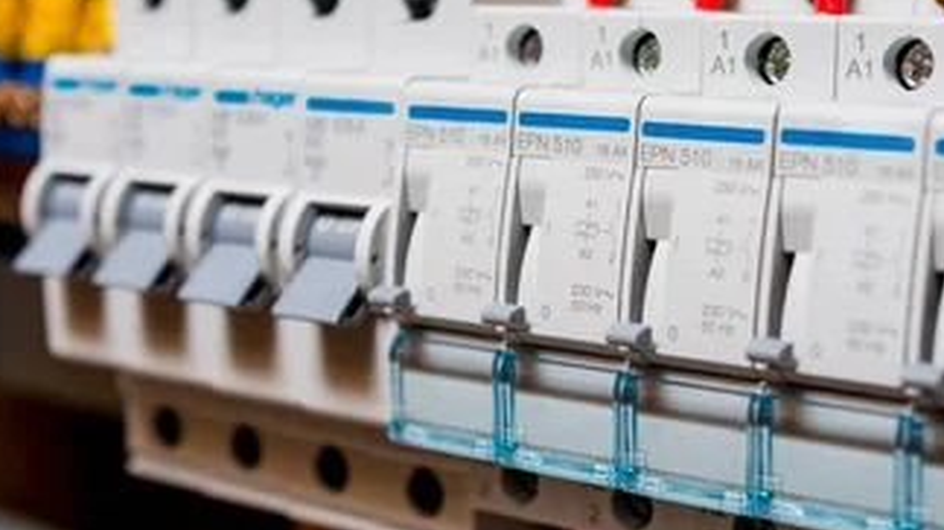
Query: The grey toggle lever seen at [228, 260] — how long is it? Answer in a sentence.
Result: The longest measurement of the grey toggle lever seen at [228, 260] is around 0.014m.
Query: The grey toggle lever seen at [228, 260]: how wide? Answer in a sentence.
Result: Measured across, the grey toggle lever seen at [228, 260] comes to 0.009m.
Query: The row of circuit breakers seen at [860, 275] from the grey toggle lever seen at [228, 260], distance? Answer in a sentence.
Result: The actual distance between the row of circuit breakers seen at [860, 275] and the grey toggle lever seen at [228, 260] is close to 0.097m.
